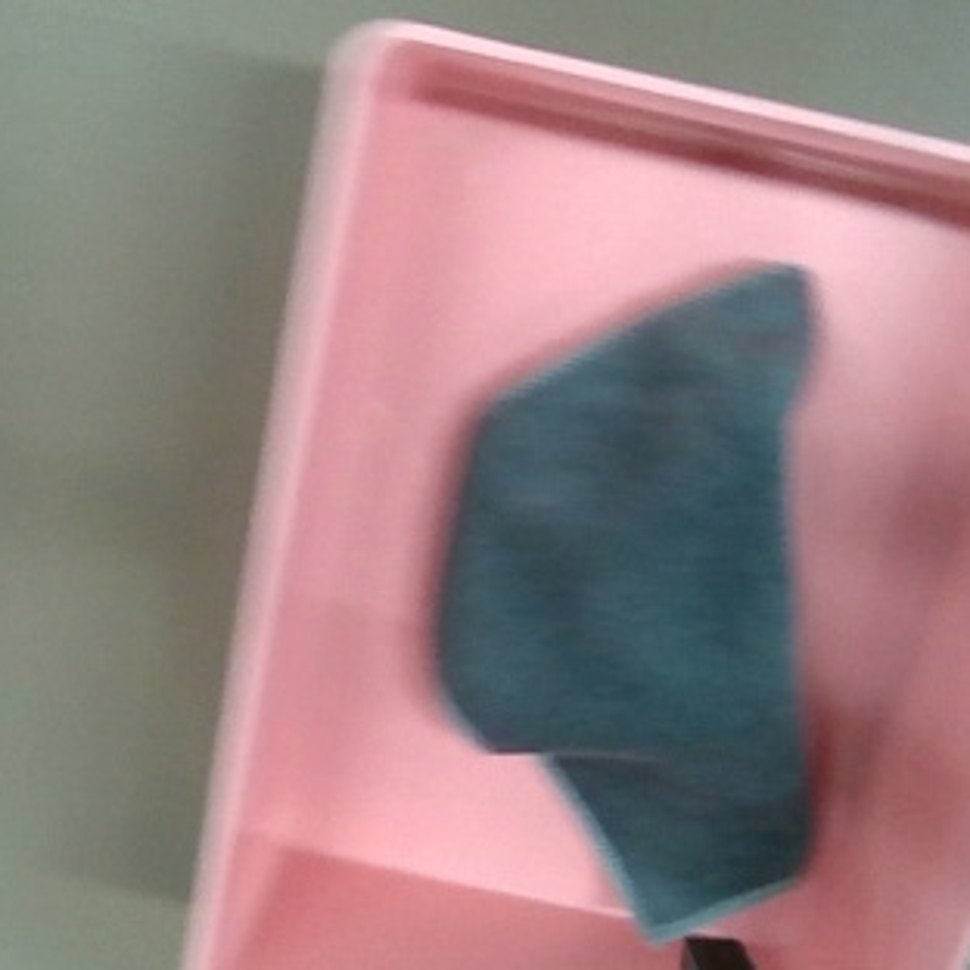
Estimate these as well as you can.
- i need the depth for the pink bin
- About 18.7 inches
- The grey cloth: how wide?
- About 4.9 inches
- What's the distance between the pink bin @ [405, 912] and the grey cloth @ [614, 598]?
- About 6.1 inches
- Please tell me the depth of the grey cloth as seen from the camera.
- About 16.8 inches
